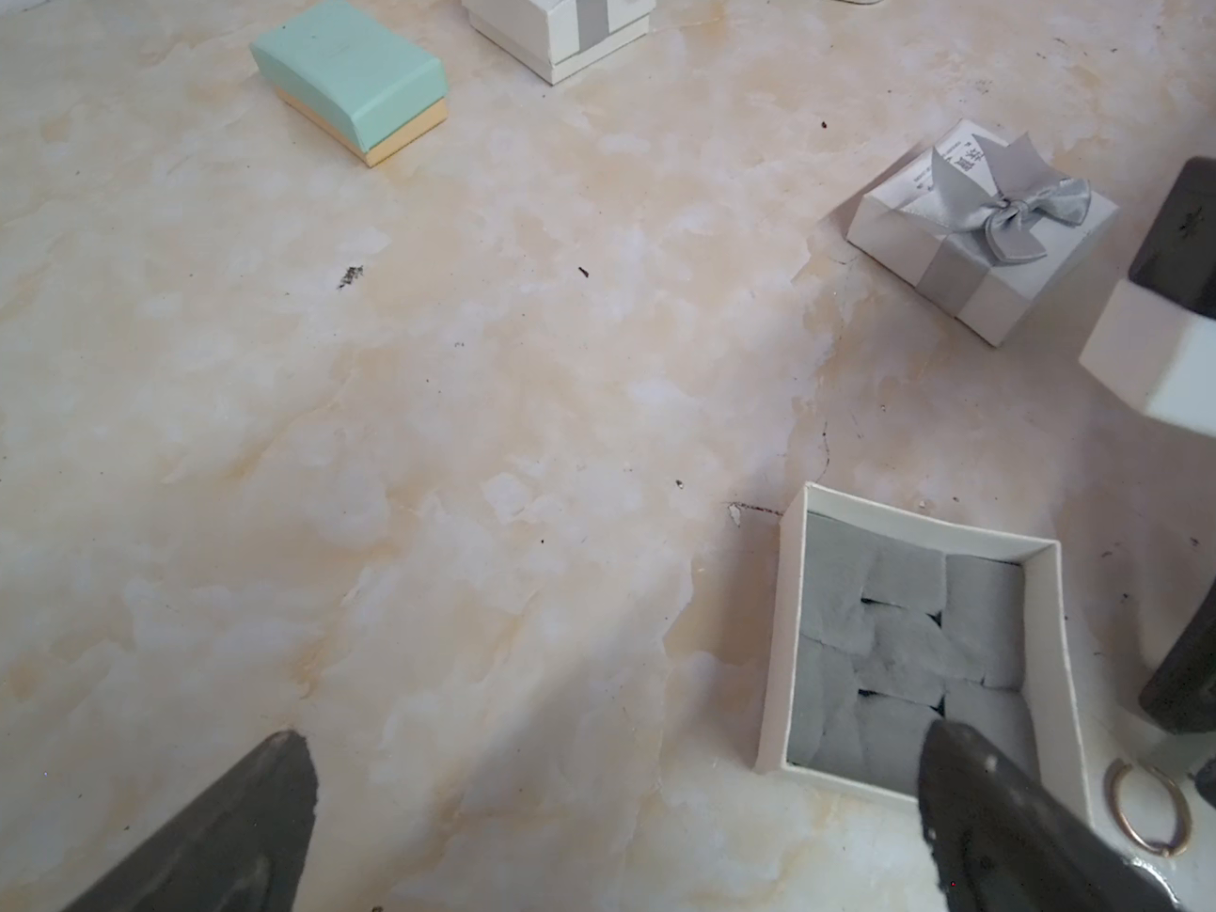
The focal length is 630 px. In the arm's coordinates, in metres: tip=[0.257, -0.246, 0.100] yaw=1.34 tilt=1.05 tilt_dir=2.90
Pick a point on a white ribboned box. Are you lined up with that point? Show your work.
White ribboned box: pixel (576, 24)
Spot straight below the gripper: (608, 806)
Gap right in the picture ≈ -0.017 m
Gap up in the picture ≈ 0.316 m
Picture right, in the arm's axes = (cos(yaw), sin(yaw)) = (cos(1.34), sin(1.34)) = (0.229, 0.973)
Picture up, in the arm's axes = (-sin(yaw), cos(yaw)) = (-0.973, 0.229)
Move = gap right × picture right + gap up × picture up = -0.017 × (0.229, 0.973) + 0.316 × (-0.973, 0.229) = (-0.311, 0.056) m
Target = tip + move = (0.257, -0.246) + (-0.311, 0.056) = (-0.054, -0.190) m
Length of the move = √((-0.311)² + 0.056²) = 0.316 m
Lined up (within 0.02 m)? 0.316 ≥ 0.02, so no
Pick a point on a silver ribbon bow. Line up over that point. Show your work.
Silver ribbon bow: pixel (957, 205)
Spot straight below the gripper: (608, 806)
Gap right in the picture ≈ 0.135 m
Gap up in the picture ≈ 0.186 m
Picture right, in the arm's axes = (cos(yaw), sin(yaw)) = (cos(1.34), sin(1.34)) = (0.229, 0.973)
Picture up, in the arm's axes = (-sin(yaw), cos(yaw)) = (-0.973, 0.229)
Move = gap right × picture right + gap up × picture up = 0.135 × (0.229, 0.973) + 0.186 × (-0.973, 0.229) = (-0.150, 0.174) m
Target = tip + move = (0.257, -0.246) + (-0.150, 0.174) = (0.107, -0.072) m
Length of the move = √((-0.150)² + 0.174²) = 0.230 m
Lined up before the move (within 0.02 m)? 0.230 ≥ 0.02, so no
